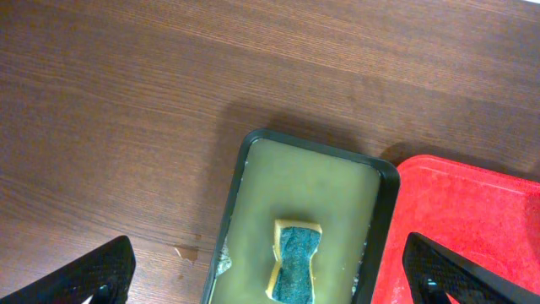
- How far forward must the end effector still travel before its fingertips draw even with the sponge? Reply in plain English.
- Something like 0.172 m.
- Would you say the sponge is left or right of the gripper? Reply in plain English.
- Easy: right.
